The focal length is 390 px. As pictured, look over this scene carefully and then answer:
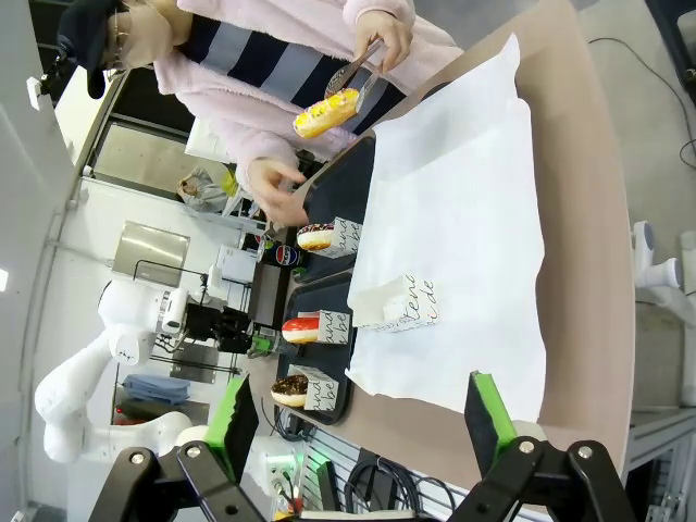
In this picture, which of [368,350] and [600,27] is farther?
[600,27]

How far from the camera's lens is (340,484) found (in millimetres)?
828

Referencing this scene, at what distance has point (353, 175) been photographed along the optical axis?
773 mm

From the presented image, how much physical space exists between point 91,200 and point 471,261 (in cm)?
552.5

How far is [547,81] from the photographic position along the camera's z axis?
37.8 centimetres

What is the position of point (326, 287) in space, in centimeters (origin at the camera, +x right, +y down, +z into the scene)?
(-4.3, 3.7, 77.0)

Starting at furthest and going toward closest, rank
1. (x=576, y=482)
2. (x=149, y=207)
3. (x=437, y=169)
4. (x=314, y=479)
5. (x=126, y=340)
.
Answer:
(x=149, y=207), (x=314, y=479), (x=126, y=340), (x=437, y=169), (x=576, y=482)

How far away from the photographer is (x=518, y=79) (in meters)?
0.422

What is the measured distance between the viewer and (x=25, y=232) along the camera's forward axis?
3257 mm

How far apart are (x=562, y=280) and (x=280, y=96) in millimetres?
690

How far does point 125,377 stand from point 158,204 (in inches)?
92.10

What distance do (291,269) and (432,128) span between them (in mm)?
563

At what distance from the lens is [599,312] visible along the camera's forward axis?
0.283 metres

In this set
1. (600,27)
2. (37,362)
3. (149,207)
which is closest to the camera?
(600,27)

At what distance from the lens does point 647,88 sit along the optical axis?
104.8 cm

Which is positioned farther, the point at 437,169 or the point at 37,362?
the point at 37,362

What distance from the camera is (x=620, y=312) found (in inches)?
10.42

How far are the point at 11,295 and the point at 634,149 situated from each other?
505.5cm

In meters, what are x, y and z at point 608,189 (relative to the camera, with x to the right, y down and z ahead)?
(0.233, -0.071, 0.295)

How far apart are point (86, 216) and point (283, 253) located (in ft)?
15.827

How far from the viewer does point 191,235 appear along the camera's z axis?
16.316 ft

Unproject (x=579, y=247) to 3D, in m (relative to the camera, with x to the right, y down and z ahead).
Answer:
(0.209, -0.019, 0.315)

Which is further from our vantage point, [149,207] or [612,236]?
[149,207]
